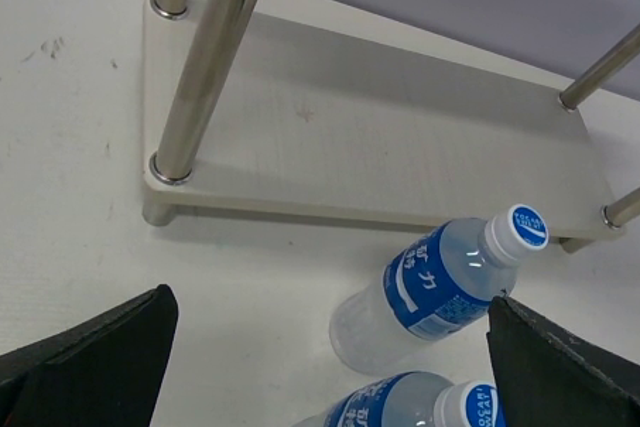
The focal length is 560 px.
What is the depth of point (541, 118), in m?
0.63
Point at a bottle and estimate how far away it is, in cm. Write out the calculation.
Position in the image: (440, 286)
Edges: (412, 244), (464, 325)
Size in the image = √((464 − 412)² + (325 − 244)²) = 96 px
Actual size ≈ 6.3 cm
Depth = focal length × actual size / size in the image = 560 × 6.3 / 96 = 36.8 cm
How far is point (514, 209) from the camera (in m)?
0.31
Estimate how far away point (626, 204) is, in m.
0.57
